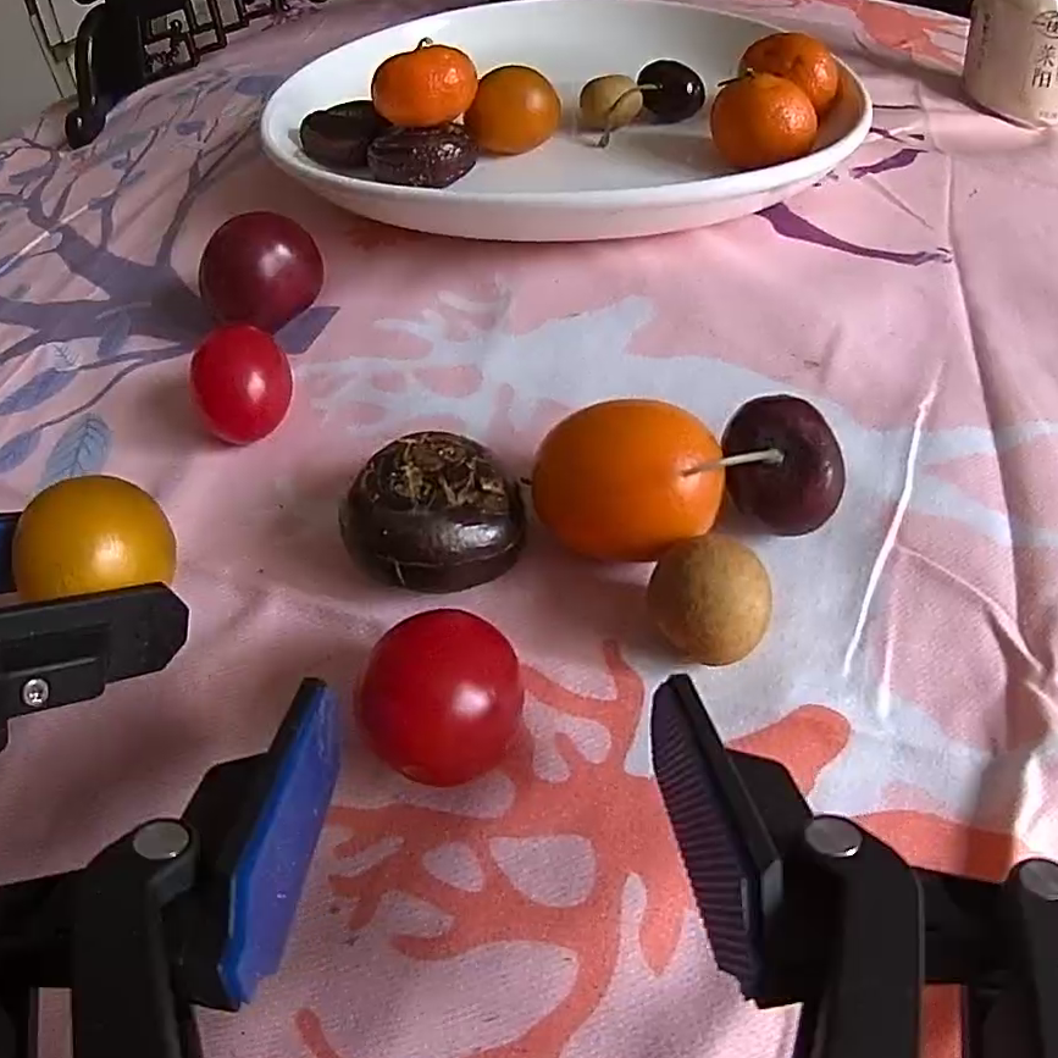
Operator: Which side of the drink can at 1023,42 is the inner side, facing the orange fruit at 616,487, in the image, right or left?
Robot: Left.
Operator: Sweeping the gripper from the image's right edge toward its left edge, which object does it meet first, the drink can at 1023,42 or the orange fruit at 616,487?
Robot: The drink can.
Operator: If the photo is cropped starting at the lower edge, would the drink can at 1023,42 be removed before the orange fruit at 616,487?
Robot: No.
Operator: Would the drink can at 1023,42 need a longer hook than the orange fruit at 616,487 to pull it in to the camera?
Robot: Yes.
